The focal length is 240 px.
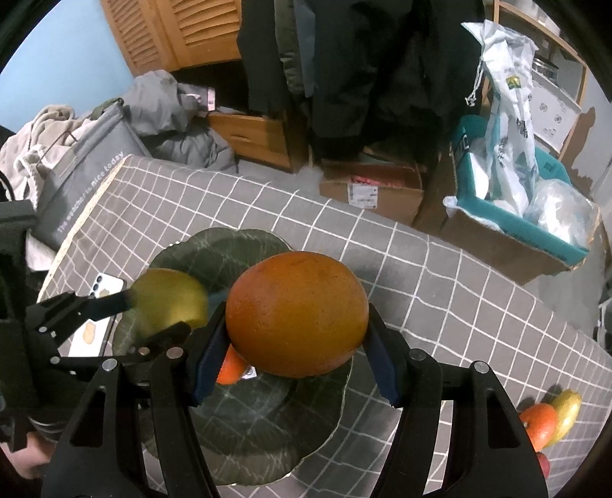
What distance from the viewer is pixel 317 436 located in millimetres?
149

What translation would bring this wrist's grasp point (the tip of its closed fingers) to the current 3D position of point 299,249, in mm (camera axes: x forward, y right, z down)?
(115, 2, -34)

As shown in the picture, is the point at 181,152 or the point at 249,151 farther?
the point at 249,151

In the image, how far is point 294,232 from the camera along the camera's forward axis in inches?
9.87

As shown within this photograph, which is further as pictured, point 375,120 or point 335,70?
point 375,120

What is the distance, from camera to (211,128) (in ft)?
2.492

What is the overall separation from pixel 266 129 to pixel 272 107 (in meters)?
0.212

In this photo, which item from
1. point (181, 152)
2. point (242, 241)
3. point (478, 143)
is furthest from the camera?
point (181, 152)

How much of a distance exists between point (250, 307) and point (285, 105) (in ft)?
1.624

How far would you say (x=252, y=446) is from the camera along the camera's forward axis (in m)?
0.159

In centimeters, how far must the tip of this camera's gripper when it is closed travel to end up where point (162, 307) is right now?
10.9

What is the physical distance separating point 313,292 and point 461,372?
2.60 inches

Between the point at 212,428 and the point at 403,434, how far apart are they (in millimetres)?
221

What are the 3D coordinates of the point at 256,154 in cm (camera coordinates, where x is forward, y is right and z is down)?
(78.3, -14.2, -33.2)

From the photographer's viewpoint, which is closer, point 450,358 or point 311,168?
point 450,358

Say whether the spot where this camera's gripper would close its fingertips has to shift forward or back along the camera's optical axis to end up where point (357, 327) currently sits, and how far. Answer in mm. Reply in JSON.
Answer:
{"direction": "back", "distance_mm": 42}

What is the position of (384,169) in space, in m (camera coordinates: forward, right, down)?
(0.589, 0.242, -0.215)

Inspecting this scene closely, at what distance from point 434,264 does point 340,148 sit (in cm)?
53.4

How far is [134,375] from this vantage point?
6.1 cm

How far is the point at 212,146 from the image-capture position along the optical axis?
75.0 cm

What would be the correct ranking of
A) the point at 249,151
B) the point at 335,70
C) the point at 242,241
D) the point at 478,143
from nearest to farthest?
the point at 242,241, the point at 335,70, the point at 478,143, the point at 249,151

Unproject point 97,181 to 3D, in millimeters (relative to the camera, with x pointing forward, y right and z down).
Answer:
(359, -427, -142)

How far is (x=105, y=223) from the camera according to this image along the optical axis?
32.3 centimetres

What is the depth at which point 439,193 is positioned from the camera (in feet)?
1.353

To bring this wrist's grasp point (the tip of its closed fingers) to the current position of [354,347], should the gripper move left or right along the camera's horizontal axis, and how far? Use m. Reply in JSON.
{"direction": "right", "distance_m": 0.023}

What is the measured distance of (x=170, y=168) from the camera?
12.95 inches
